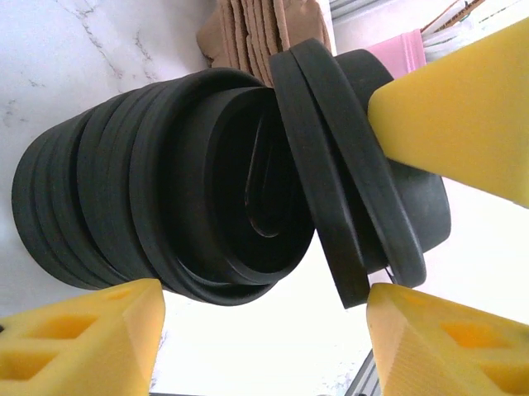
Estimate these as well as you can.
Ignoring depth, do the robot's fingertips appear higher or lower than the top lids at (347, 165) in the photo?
In the photo, the robot's fingertips appear lower than the top lids at (347, 165).
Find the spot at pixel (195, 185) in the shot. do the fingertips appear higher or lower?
In the shot, the fingertips appear lower than the spot at pixel (195, 185).
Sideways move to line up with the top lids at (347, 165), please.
2 centimeters to the right, more or less.
